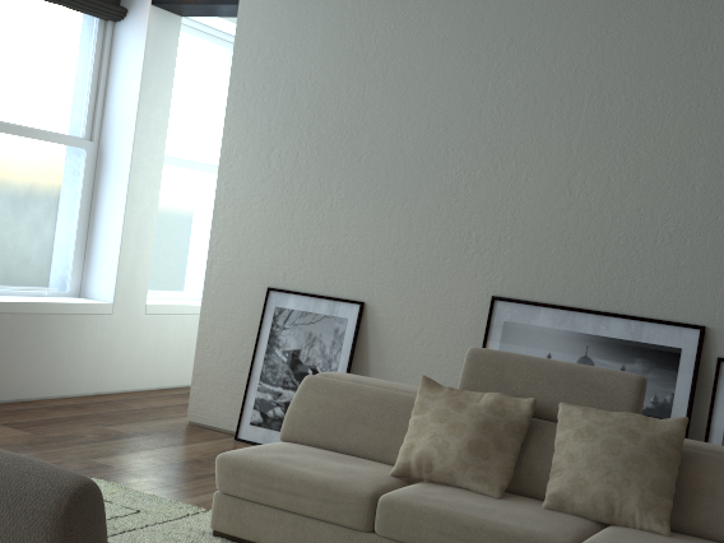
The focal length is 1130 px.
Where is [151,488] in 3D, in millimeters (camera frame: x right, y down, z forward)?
(-1049, 1081, 5585)

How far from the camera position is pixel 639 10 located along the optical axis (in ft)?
20.7

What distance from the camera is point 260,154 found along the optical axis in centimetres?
737

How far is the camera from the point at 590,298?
6.37 metres

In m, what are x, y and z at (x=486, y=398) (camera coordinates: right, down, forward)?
(0.53, 0.54, 4.91)

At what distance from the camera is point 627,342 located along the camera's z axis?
20.4 ft

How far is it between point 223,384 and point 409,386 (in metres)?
2.36

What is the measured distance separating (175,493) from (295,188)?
7.88 ft

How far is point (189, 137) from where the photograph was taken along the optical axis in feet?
30.9

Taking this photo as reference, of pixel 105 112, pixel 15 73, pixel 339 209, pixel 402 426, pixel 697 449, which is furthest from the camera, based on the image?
pixel 105 112

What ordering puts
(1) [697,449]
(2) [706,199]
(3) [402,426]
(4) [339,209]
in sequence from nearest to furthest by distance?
1. (1) [697,449]
2. (3) [402,426]
3. (2) [706,199]
4. (4) [339,209]

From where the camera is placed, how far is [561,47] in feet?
21.3

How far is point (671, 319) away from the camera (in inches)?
243

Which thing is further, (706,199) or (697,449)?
(706,199)

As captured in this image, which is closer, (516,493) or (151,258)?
(516,493)

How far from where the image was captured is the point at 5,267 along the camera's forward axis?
7662 mm

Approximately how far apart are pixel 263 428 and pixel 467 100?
238 cm

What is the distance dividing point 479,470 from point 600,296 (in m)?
2.00

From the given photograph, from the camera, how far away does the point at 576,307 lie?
251 inches

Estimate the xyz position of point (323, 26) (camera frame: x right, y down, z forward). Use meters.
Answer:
(-0.25, -1.57, 7.19)

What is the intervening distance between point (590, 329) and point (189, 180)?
4269mm

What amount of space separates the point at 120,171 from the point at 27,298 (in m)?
1.23

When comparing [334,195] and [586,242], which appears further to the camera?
[334,195]
